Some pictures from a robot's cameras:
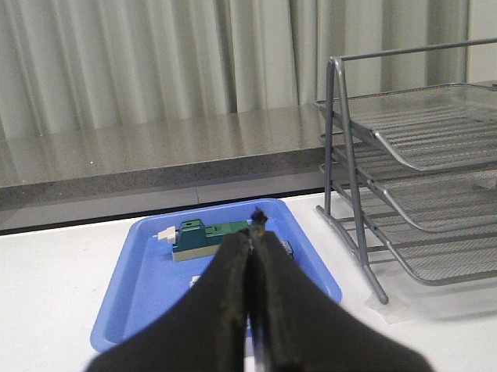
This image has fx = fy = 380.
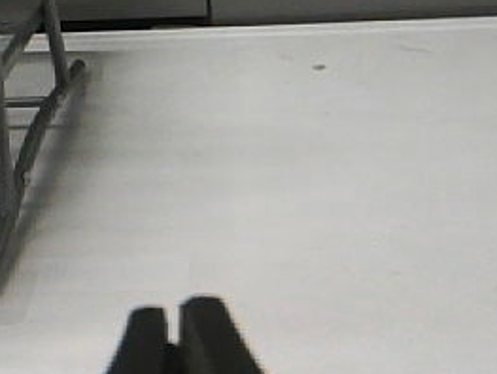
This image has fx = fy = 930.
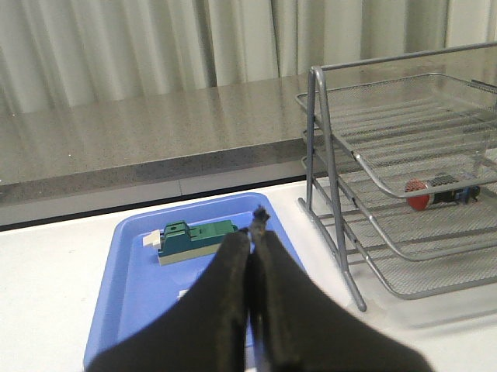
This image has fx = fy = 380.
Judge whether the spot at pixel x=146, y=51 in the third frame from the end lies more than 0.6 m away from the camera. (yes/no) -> Yes
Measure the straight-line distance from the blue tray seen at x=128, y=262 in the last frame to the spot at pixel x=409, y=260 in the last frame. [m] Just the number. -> 0.41
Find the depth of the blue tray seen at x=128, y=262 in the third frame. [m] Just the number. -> 0.59
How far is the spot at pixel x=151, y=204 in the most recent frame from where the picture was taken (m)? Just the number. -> 0.78
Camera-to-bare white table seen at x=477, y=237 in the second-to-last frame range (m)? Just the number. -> 0.48
